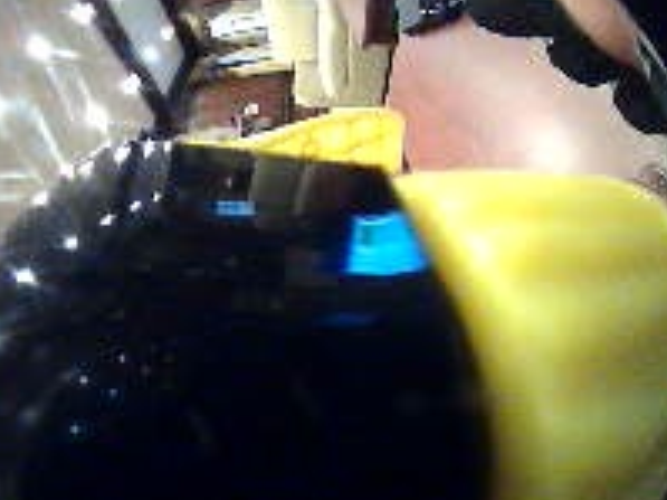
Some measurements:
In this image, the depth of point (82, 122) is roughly 2.30 m.
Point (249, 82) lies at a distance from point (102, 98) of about 2.70 m.
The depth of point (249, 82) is 4.45 m.
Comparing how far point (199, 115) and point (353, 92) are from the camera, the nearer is point (353, 92).
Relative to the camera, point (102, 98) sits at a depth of 2.59 m.
